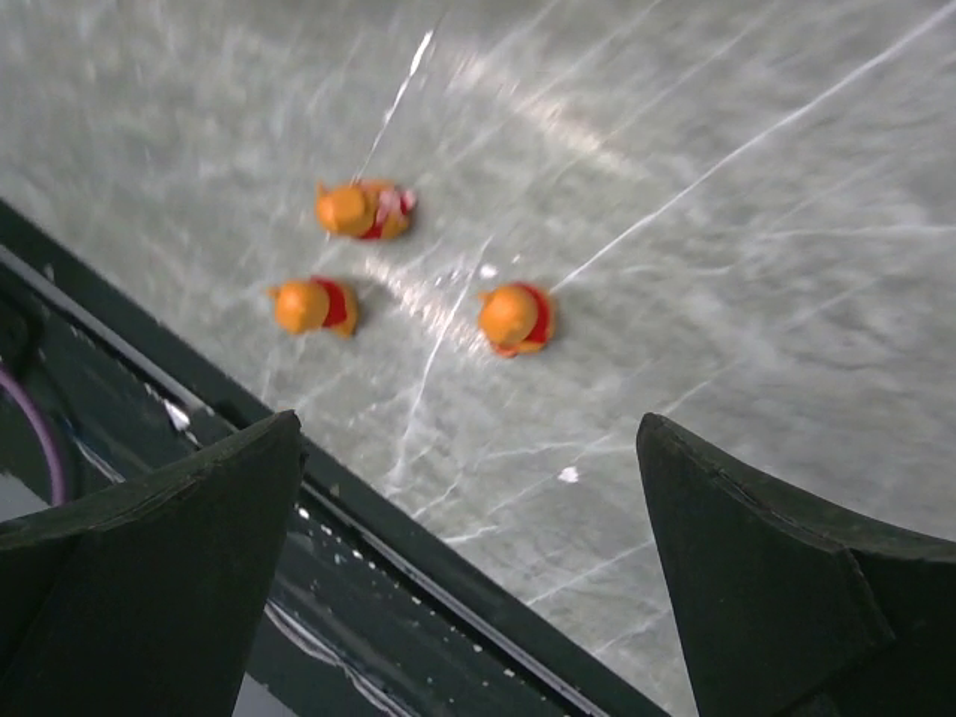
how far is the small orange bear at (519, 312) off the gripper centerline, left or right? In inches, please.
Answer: 0.7 in right.
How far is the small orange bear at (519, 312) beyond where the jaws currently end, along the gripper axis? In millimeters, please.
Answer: Still 85 mm.
